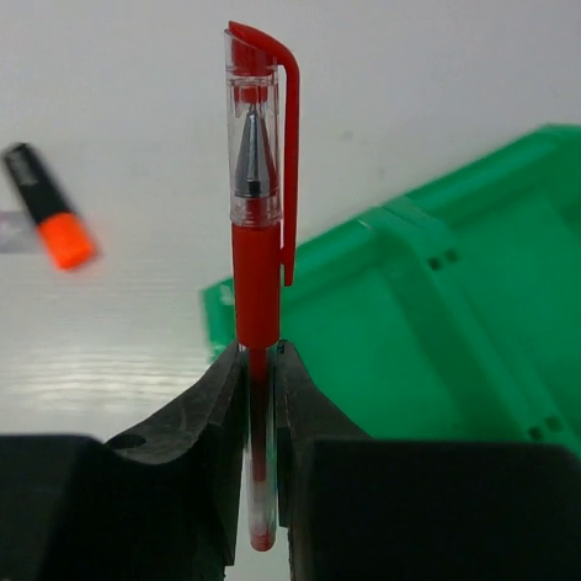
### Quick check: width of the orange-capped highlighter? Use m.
0.025 m

